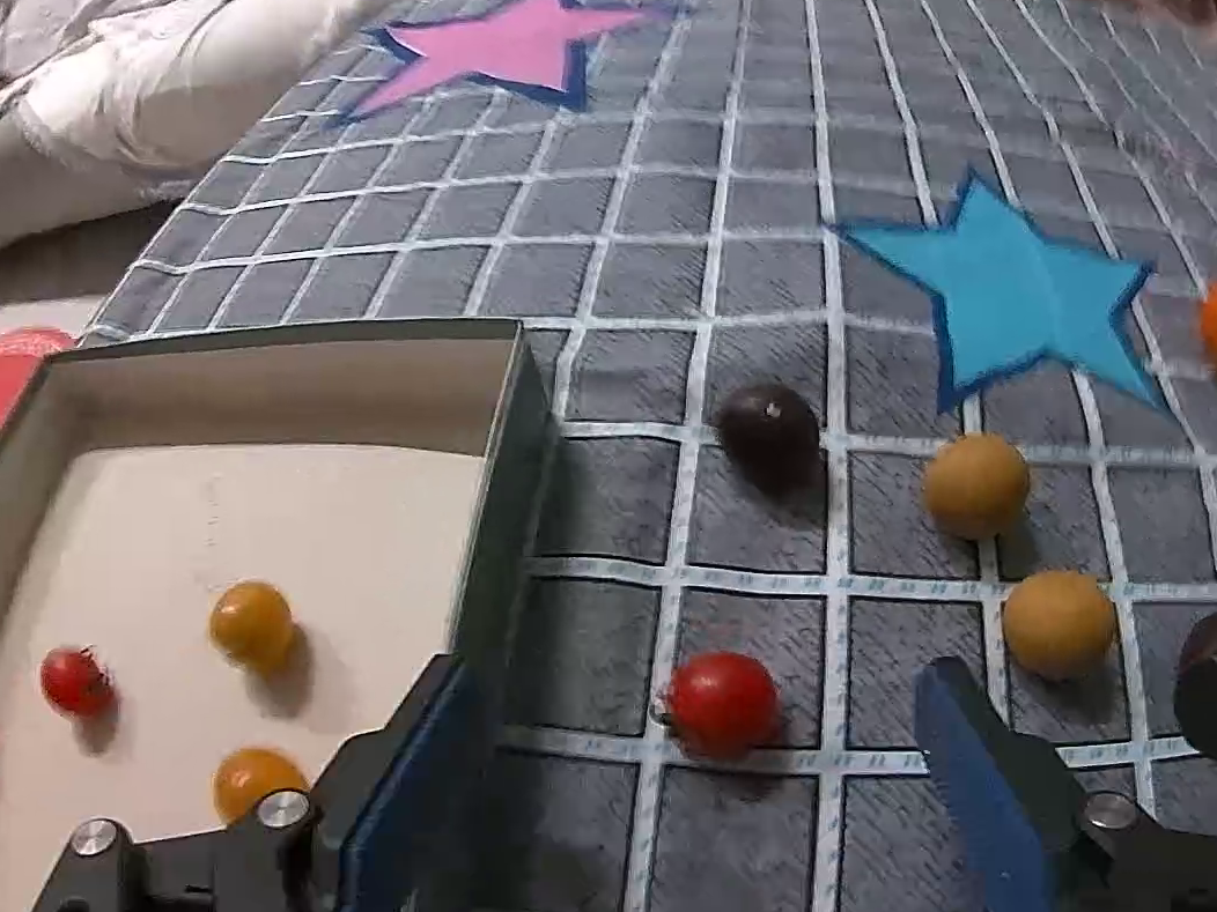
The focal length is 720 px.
Measured across, the red tomato @ 724,701 comes to 0.023 m.
Looking at the red tomato @ 724,701 and the shallow beige tray, what sits nearer the lens is the red tomato.
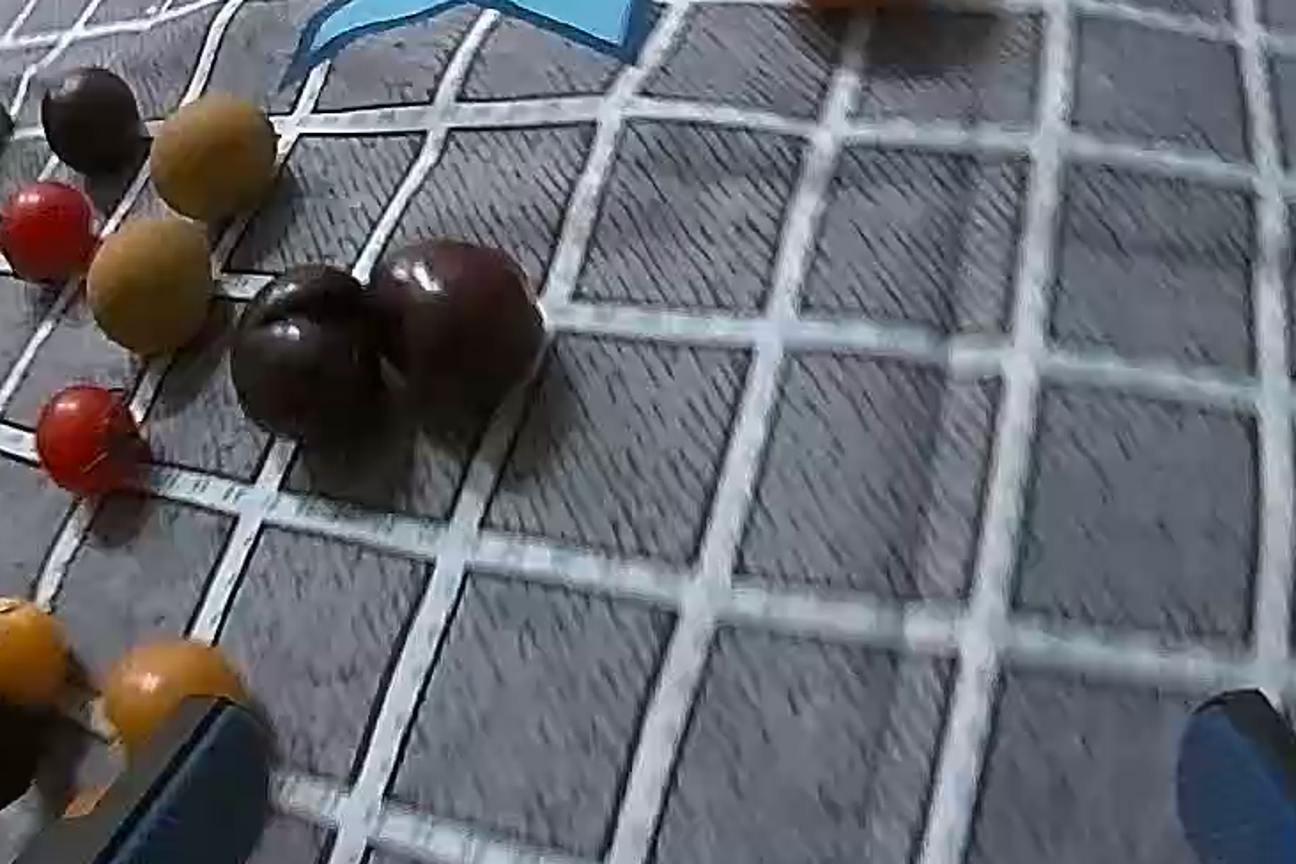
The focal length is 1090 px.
Measured across, the dark purple fruit @ 455,308 comes to 0.024 m.
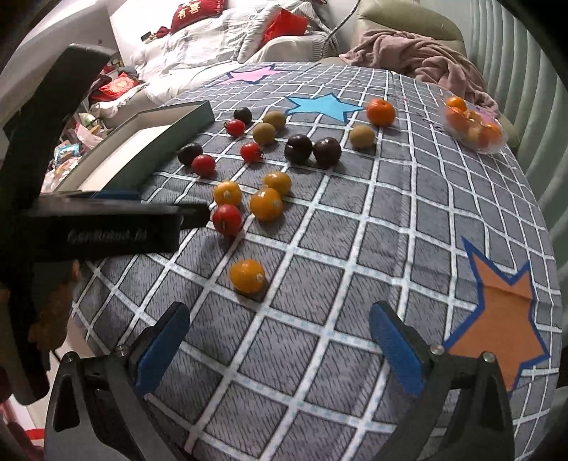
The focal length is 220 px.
Measured across, the yellow-orange tomato @ 247,277 comes to 0.020 m.
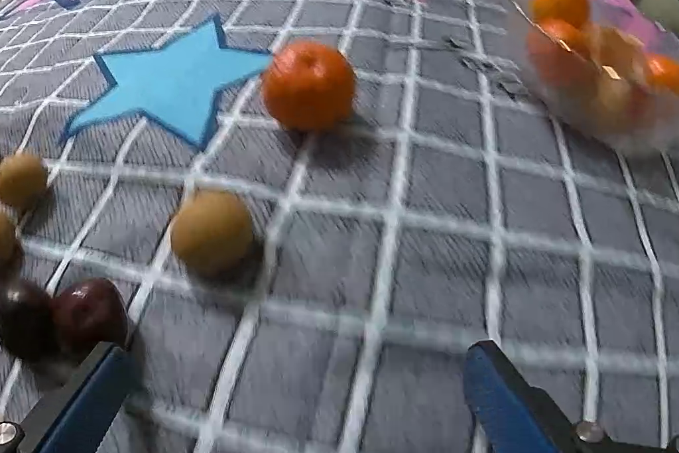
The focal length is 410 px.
Measured across, the tan round fruit @ 211,235 comes to 0.027 m.
